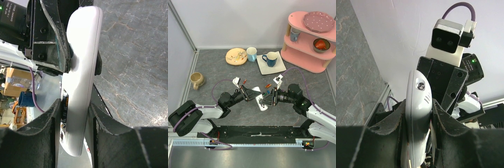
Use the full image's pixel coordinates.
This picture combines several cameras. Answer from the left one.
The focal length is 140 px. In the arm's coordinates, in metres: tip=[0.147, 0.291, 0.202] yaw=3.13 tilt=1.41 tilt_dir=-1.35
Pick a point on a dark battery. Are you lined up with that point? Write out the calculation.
Dark battery: at (64, 105)
Spot straight below the gripper: (157, 117)
Error right in the picture ≈ 0.006 m, ignoring height (the point only appears left of the landing spot because of the viewpoint)
Error up in the picture ≈ -0.009 m, ignoring height (the point only appears above the landing spot because of the viewpoint)
Picture right, in the arm's axes = (cos(yaw), sin(yaw)) = (cos(3.13), sin(3.13)) = (-1.000, 0.012)
Picture up, in the arm's axes = (-sin(yaw), cos(yaw)) = (-0.012, -1.000)
Move = error right * picture right + error up * picture up = 0.006 * (-1.000, 0.012) + (-0.009) * (-0.012, -1.000) = (-0.006, 0.009) m
Goal = tip + move = (0.147, 0.291) + (-0.006, 0.009) = (0.141, 0.300) m
Length of the move = sqrt((-0.006)^2 + 0.009^2) = 0.011 m
Lined up (within 0.02 m)? 0.011 < 0.02, so yes
